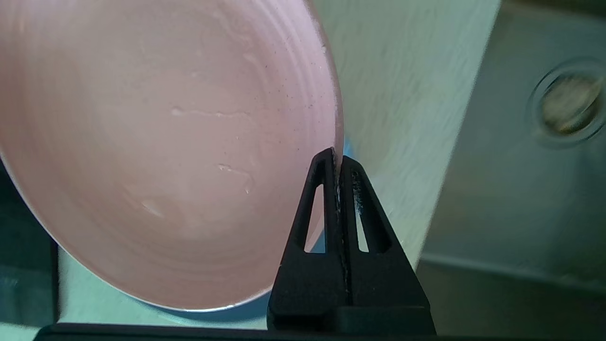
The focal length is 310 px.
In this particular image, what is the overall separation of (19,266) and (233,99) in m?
0.236

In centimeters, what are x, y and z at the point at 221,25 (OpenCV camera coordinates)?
(-4.3, -7.9, 16.3)

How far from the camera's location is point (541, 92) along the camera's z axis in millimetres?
429

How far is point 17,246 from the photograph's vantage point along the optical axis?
24.3 centimetres

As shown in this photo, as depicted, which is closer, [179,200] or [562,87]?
[179,200]

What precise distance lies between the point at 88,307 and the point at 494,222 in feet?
1.770

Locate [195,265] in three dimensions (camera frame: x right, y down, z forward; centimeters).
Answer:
(-6.4, 5.4, 18.4)

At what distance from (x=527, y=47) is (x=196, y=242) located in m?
0.479

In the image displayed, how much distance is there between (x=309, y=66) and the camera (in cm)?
14.2

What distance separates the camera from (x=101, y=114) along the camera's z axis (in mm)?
188

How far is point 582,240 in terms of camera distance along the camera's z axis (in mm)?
495

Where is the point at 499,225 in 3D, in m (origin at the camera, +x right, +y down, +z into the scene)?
(0.313, 0.081, 0.490)

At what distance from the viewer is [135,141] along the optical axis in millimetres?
193

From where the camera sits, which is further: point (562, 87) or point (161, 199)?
point (562, 87)

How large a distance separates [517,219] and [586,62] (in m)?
0.240

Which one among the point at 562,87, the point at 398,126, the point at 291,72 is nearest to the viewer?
the point at 291,72

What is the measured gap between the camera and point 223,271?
0.177m

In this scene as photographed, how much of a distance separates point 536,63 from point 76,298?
59.4 centimetres

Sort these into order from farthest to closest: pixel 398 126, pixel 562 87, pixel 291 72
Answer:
pixel 562 87, pixel 398 126, pixel 291 72

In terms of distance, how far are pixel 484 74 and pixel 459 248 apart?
0.885ft

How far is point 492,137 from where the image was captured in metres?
0.448

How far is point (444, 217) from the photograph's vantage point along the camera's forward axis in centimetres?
48.6

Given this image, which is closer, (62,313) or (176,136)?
(176,136)
